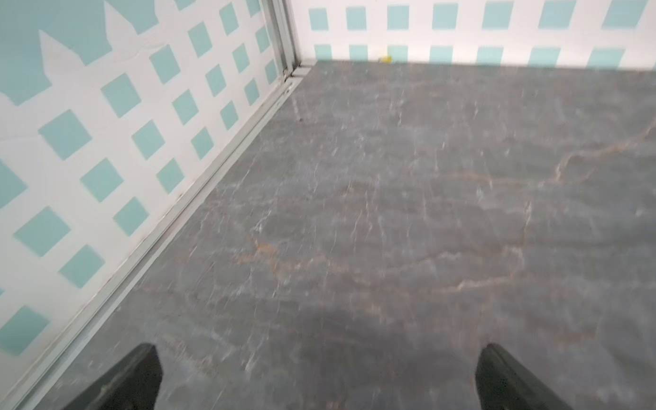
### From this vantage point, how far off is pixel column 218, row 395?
0.194 meters

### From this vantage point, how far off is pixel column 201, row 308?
0.232 meters

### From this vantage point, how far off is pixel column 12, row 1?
0.208 meters

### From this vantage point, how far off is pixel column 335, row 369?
0.194 meters

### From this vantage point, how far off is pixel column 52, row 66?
0.239 meters

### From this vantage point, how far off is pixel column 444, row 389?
0.181 meters

